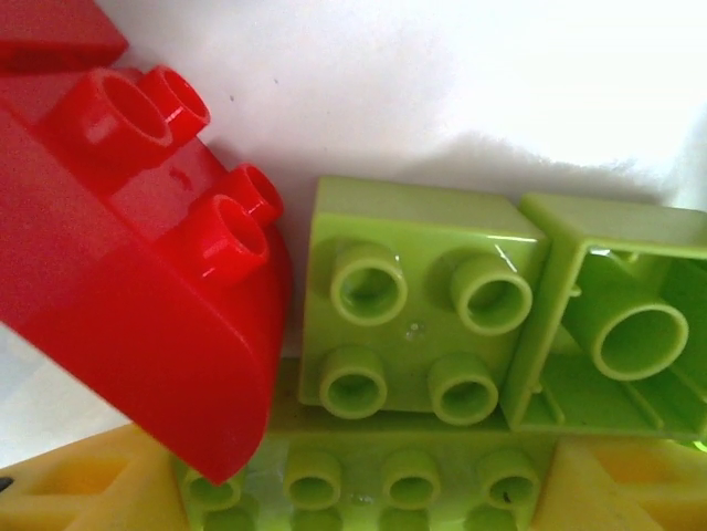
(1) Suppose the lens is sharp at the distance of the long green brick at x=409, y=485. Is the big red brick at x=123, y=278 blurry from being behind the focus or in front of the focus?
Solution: in front of the focus
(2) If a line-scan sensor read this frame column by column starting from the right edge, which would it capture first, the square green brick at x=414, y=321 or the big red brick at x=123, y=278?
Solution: the square green brick
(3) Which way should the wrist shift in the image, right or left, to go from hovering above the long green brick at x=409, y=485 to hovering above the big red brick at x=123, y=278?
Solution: left
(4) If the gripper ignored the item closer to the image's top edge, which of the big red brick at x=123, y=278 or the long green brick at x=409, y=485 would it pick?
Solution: the long green brick
